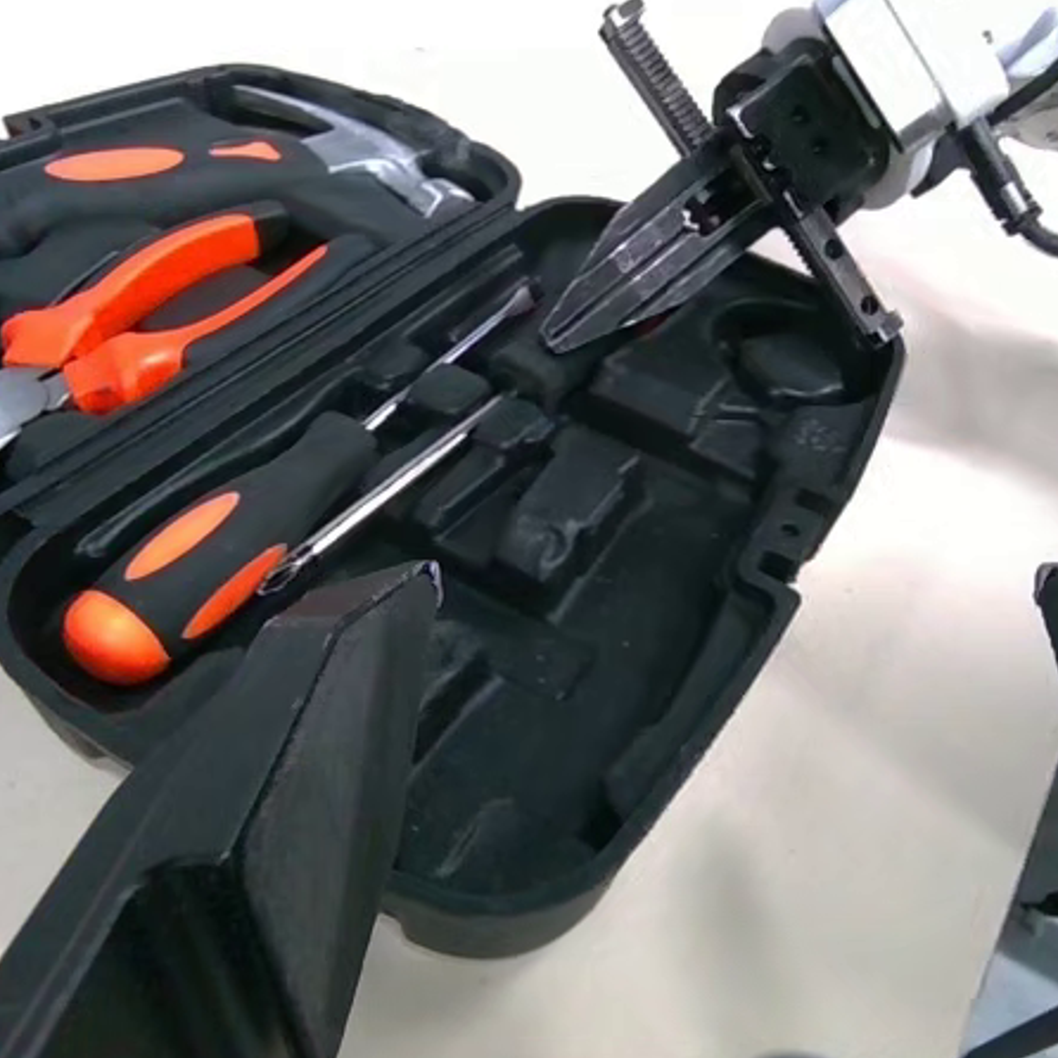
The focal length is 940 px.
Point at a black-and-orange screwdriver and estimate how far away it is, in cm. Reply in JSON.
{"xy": [157, 603], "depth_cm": 18.7}
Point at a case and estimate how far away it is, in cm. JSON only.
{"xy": [622, 530], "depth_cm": 24.5}
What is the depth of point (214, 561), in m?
0.197
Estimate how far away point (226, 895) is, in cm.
5.9
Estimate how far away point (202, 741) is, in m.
0.066
